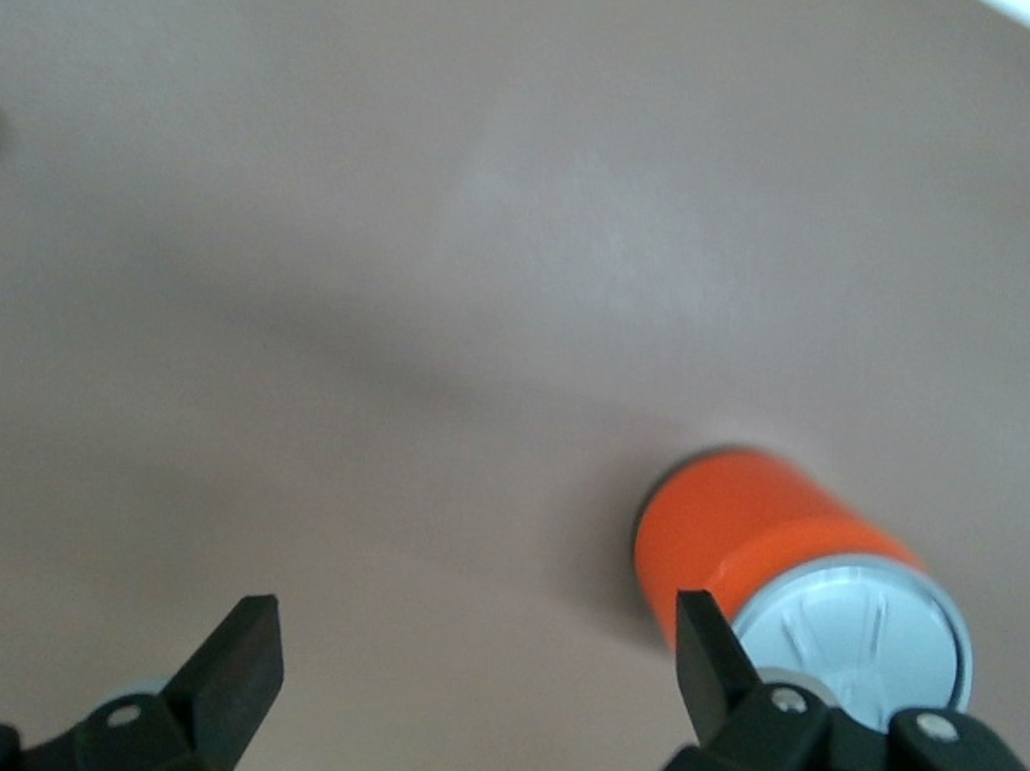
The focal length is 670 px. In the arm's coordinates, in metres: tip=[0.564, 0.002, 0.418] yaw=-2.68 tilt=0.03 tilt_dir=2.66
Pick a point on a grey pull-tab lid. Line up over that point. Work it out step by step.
Grey pull-tab lid: pixel (864, 624)
Going straight down, the gripper lands at: (498, 358)
Error right in the picture ≈ 0.225 m
Error up in the picture ≈ -0.142 m
Picture right, in the arm's axes = (cos(yaw), sin(yaw)) = (cos(-2.68), sin(-2.68)) = (-0.895, -0.445)
Picture up, in the arm's axes = (-sin(yaw), cos(yaw)) = (0.445, -0.895)
Move = error right × picture right + error up × picture up = 0.225 × (-0.895, -0.445) + (-0.142) × (0.445, -0.895) = (-0.265, 0.027) m
Target = tip + move = (0.564, 0.002) + (-0.265, 0.027) = (0.299, 0.029) m
Length of the move = √((-0.265)² + 0.027²) = 0.266 m
Already lined up (within 0.02 m)? 0.266 ≥ 0.02, so no
